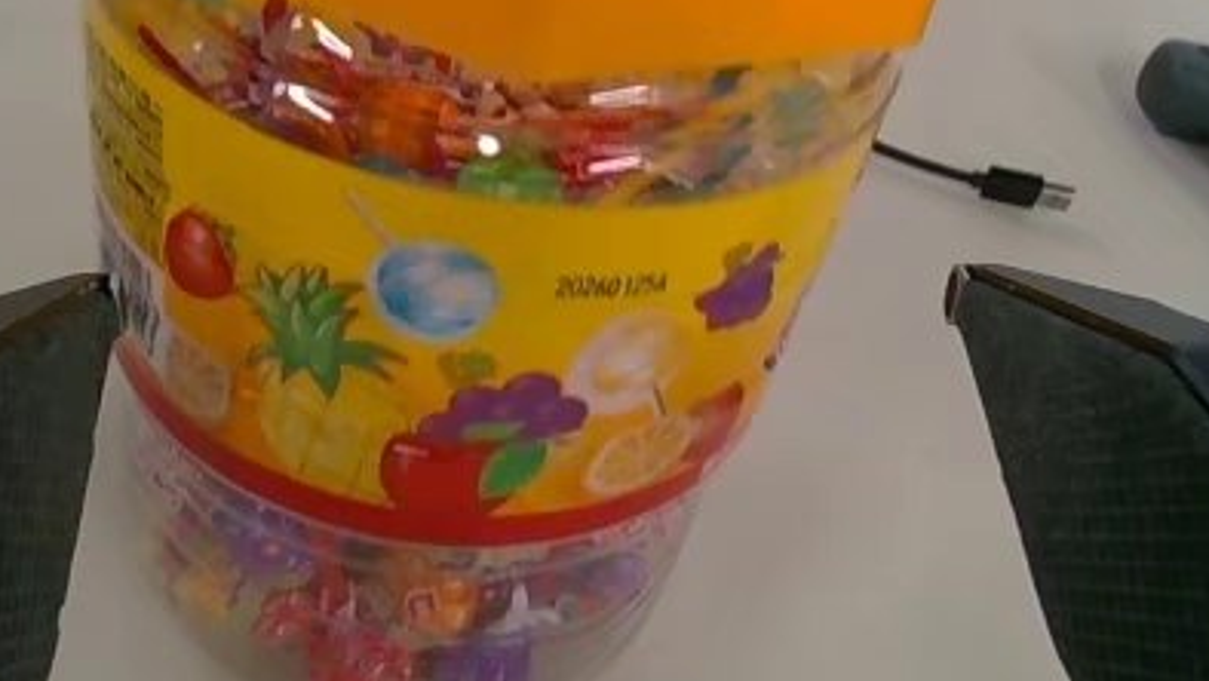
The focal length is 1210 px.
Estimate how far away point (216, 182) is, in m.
0.159
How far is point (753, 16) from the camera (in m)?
0.137
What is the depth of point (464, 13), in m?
0.130
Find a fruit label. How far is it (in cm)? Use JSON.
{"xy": [446, 357], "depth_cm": 16.4}
